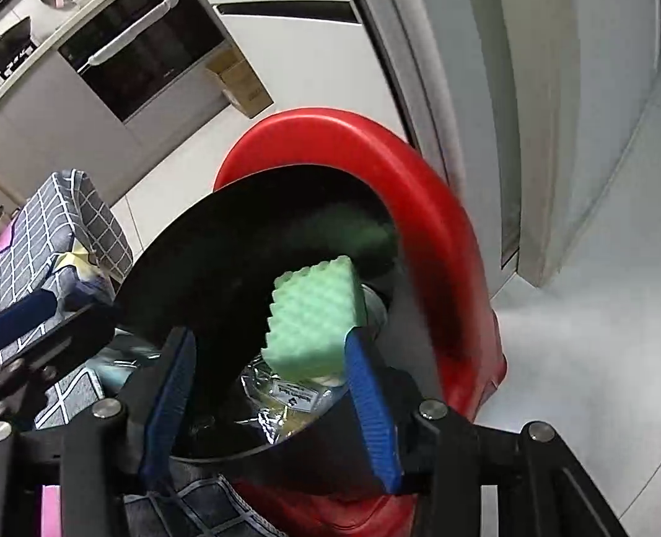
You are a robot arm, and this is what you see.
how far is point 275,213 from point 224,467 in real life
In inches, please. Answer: 8 in
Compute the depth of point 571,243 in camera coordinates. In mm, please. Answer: 696 mm
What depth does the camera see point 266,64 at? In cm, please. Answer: 100 cm
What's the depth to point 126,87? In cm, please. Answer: 127 cm
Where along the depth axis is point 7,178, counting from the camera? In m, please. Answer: 1.14 m
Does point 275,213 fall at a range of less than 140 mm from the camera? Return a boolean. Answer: false
